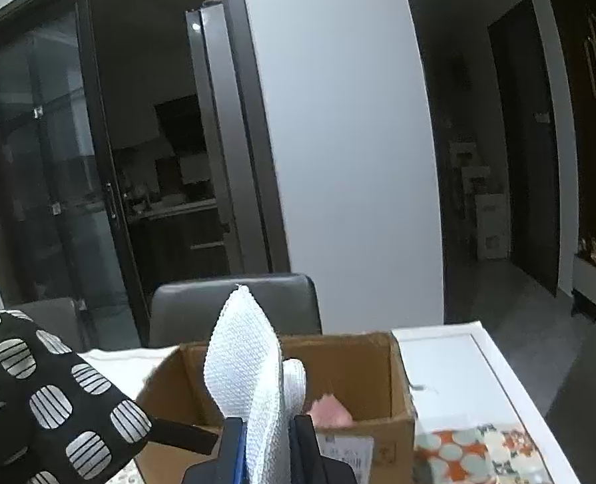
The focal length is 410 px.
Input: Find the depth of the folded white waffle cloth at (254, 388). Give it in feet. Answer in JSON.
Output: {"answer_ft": 0.3}
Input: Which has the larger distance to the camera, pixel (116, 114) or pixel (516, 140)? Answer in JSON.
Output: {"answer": "pixel (116, 114)"}
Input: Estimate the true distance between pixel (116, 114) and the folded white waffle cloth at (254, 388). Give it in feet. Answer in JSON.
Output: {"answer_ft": 13.4}
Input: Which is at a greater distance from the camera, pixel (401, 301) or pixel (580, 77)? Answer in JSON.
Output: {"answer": "pixel (580, 77)"}
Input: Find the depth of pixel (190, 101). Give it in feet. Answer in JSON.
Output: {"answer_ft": 11.6}
